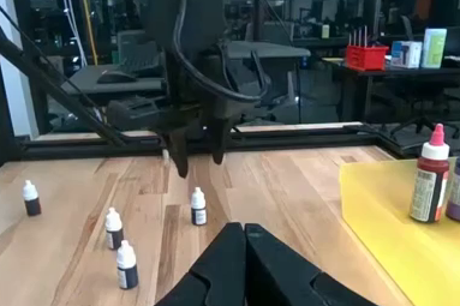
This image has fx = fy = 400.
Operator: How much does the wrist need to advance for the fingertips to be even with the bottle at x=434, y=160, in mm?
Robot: 331 millimeters
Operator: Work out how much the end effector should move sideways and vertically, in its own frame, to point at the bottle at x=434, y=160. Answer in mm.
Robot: Right by 249 millimeters / down by 92 millimeters
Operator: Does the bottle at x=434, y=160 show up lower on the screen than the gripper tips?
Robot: No
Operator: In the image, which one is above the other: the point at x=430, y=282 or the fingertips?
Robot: The fingertips
